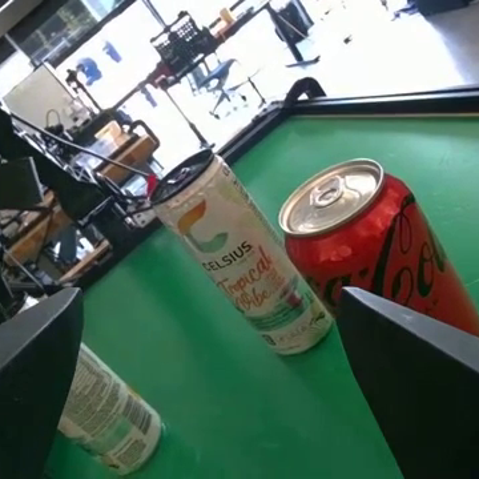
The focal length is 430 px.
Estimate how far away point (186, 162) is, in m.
0.29
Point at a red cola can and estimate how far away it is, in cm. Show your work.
Location: (363, 245)
Edges: (322, 300), (436, 236)
Size in pixels = √((436 - 322)² + (300 - 236)²) = 131 px
True size ≈ 5.9 cm
Distance = focal length × true size / size in pixels = 430 × 5.9 / 131 = 19.4 cm
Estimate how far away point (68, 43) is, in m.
3.62
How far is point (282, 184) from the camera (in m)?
0.58
